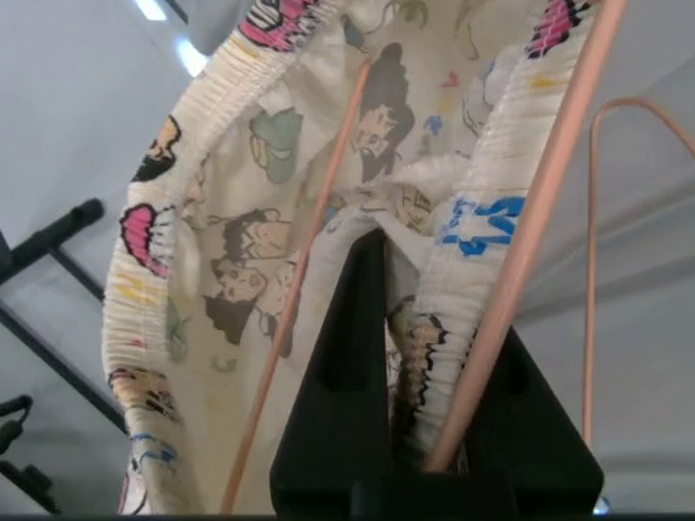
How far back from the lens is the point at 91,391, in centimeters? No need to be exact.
91 centimeters

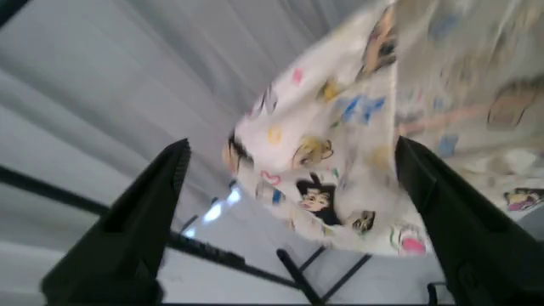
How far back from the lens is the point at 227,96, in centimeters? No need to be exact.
124 centimeters

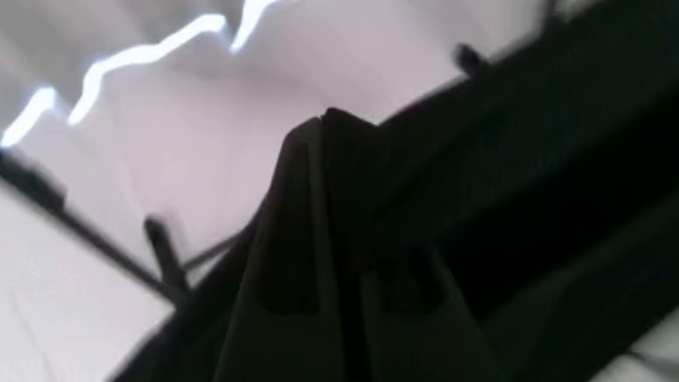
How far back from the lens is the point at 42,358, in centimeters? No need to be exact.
102 centimeters

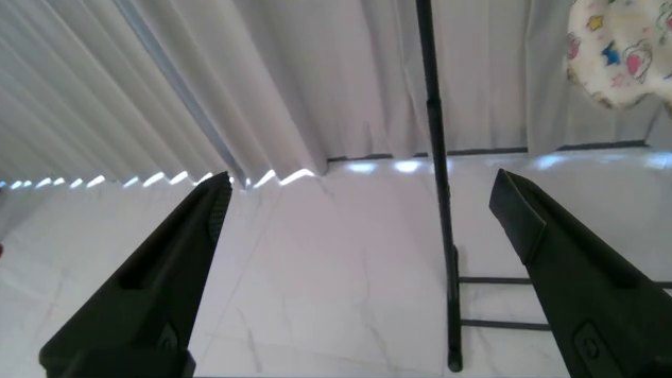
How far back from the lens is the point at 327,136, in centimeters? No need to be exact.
159 centimeters

